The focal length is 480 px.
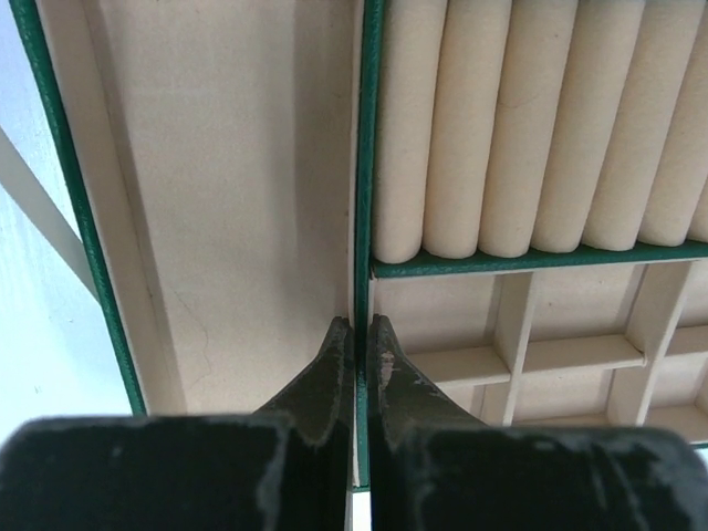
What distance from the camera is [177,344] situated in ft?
0.51

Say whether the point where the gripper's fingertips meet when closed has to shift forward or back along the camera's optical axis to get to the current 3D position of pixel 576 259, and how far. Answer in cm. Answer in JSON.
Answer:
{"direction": "back", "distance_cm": 1.8}

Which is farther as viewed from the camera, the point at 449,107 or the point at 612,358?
the point at 612,358

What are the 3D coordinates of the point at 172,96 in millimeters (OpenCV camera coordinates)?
(-46, -43, 122)

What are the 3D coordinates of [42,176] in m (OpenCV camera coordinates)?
(-0.114, -0.033, 0.178)

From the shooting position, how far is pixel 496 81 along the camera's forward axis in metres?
0.11

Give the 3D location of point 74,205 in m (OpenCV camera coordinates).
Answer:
(-0.068, -0.015, 0.118)

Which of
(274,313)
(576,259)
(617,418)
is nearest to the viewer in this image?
(576,259)

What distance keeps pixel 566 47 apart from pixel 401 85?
0.04 meters

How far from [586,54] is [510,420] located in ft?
0.39

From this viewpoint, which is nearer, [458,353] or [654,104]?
[654,104]

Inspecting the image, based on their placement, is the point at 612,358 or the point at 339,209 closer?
the point at 339,209

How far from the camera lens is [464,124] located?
0.380 ft

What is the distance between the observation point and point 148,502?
0.03 metres

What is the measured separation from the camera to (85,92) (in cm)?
11.4

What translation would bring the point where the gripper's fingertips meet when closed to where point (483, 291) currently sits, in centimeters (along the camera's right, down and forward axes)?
(4.0, -1.1, 0.6)

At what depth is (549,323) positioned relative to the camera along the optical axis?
0.16 m

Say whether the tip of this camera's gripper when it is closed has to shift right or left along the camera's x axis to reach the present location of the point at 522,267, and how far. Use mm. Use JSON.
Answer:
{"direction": "right", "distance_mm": 44}

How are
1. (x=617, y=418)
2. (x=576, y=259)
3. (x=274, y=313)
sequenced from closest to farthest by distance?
1. (x=576, y=259)
2. (x=274, y=313)
3. (x=617, y=418)

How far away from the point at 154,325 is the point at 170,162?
0.173 feet

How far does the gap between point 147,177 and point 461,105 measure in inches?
3.35

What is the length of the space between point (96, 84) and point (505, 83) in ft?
0.33

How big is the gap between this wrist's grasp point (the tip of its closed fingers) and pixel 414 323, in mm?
20

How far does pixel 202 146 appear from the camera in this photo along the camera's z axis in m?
0.13

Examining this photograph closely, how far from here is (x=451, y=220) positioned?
4.94 inches

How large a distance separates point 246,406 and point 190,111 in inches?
4.04

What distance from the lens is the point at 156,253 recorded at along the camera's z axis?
0.463 feet
